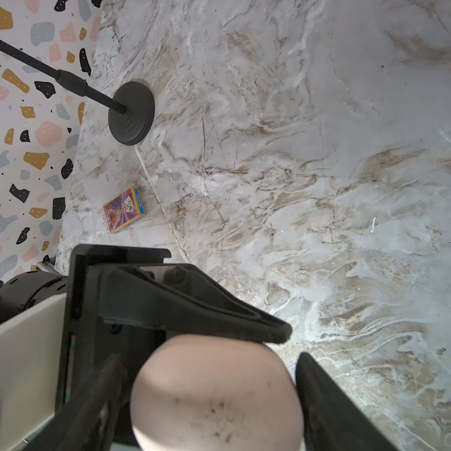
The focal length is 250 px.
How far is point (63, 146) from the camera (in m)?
0.641
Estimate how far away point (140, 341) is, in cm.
11.3
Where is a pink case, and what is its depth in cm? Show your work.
Location: (216, 399)
Opposite edges: (132, 392), (297, 392)
Size in pixels = 297 - 132 = 165 px
True size ≈ 5.5 cm
Depth = focal length × true size / size in pixels = 250 × 5.5 / 165 = 8.3 cm
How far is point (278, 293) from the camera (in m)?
0.366
